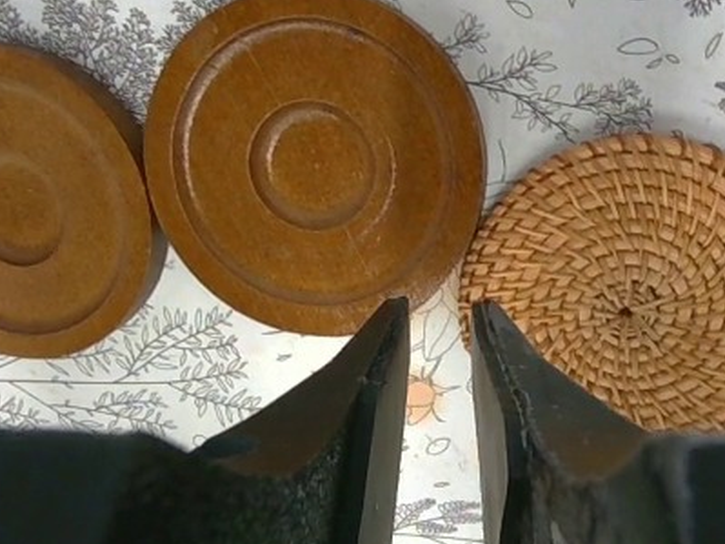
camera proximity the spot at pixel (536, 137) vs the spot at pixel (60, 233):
the spot at pixel (536, 137)
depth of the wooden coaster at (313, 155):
8.8 in
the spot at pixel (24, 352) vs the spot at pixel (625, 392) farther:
the spot at pixel (24, 352)
